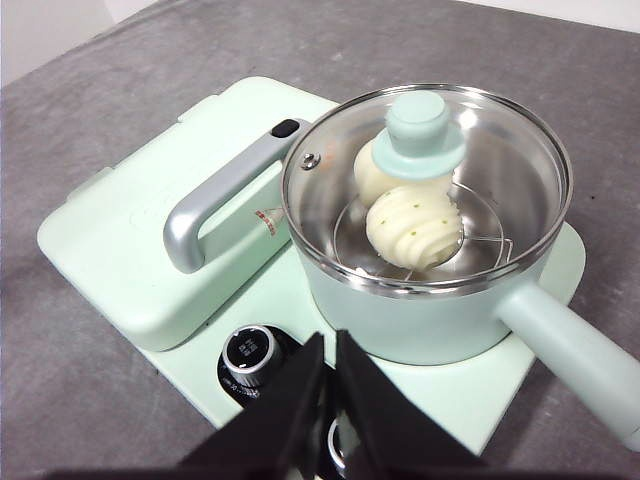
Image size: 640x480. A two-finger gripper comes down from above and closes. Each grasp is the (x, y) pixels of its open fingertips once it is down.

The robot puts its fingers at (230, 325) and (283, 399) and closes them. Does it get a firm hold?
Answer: Yes

